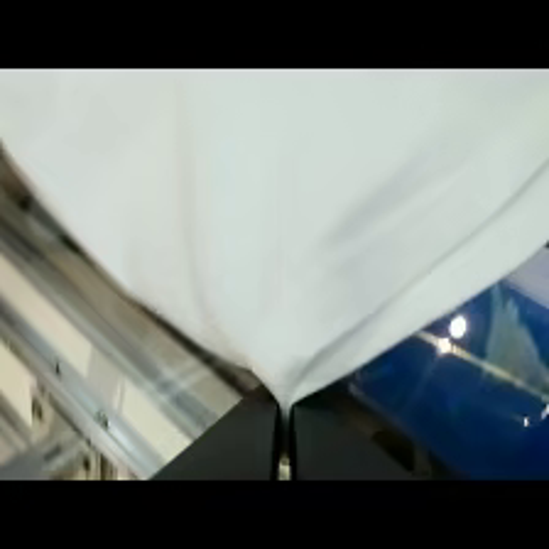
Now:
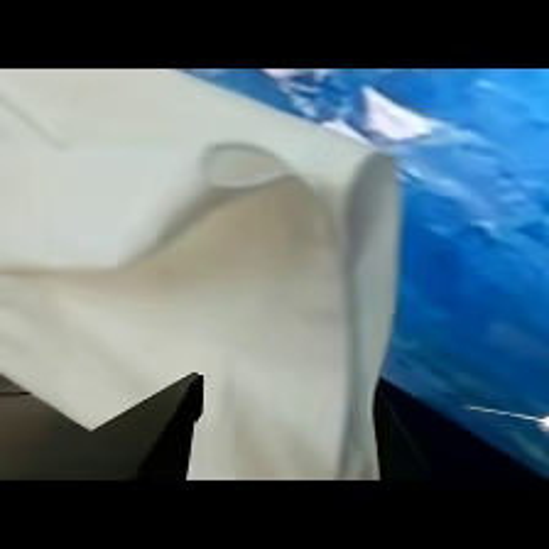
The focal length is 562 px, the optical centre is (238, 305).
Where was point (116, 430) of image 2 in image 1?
on the gripper
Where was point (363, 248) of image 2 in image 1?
out of view
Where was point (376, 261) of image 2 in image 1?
out of view
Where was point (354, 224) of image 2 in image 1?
out of view
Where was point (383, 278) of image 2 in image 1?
out of view
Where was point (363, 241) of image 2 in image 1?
out of view
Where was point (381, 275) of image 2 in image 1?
out of view
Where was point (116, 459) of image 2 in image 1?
on the gripper
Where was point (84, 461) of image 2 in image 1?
on the gripper
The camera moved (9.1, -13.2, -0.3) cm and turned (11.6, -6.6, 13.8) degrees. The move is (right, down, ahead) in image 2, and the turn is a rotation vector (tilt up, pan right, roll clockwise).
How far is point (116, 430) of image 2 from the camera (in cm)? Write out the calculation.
Same point in image 1: it moves with the camera, so can't triangulate
Depth by eye ≈ 12.3 cm
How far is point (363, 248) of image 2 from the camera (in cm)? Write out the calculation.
Same point in image 1: out of view, so can't triangulate
Depth by eye ≈ 23.1 cm
